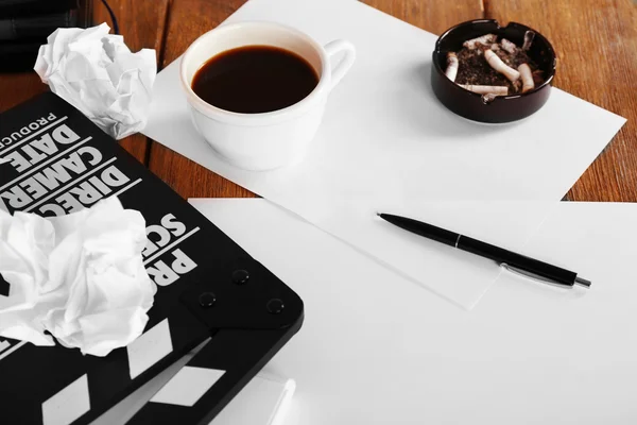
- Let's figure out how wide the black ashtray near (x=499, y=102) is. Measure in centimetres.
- 8.2cm
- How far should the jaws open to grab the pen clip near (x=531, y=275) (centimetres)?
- 0.4cm
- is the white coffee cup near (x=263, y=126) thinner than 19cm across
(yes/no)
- yes
